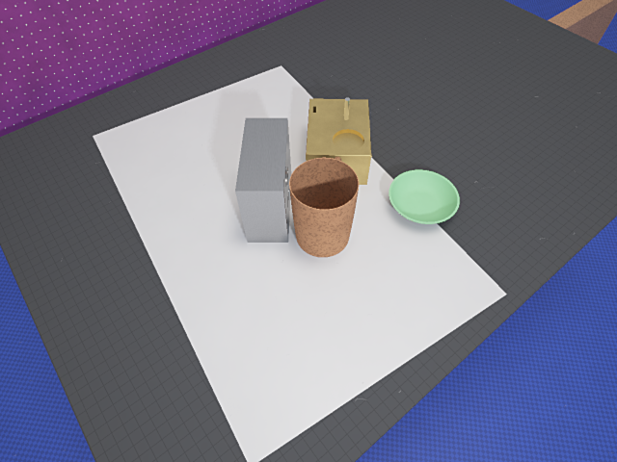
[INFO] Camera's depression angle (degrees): 55°
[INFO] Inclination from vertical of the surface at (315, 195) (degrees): 2°
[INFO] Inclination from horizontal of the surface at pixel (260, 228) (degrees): 90°
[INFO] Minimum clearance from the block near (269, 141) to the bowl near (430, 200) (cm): 15.1 centimetres
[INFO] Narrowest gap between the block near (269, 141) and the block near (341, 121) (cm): 2.5 centimetres
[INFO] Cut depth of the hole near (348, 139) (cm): 0.7 centimetres
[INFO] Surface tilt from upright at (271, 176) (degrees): 90°
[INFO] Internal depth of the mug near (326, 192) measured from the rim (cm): 11.1 centimetres
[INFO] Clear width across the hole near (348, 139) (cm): 4.9 centimetres
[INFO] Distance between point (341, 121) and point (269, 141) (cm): 15.4 centimetres
